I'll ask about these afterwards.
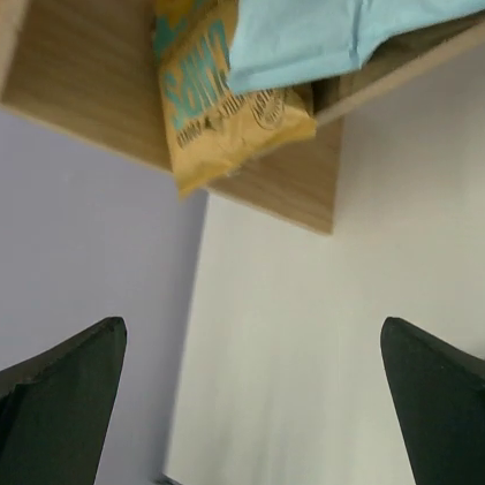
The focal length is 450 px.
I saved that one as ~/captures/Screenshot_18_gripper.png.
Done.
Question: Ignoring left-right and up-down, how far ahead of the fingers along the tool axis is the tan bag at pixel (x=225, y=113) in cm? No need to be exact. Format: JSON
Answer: {"estimate_cm": 26}

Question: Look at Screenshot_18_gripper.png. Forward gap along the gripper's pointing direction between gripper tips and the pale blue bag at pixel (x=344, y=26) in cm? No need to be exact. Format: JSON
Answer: {"estimate_cm": 19}

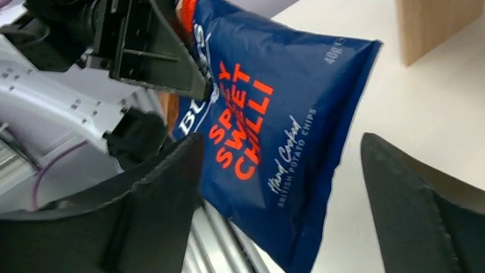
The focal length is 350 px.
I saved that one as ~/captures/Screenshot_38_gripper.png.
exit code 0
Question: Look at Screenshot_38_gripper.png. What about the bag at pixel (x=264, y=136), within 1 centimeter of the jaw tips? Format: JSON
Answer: {"estimate": false}

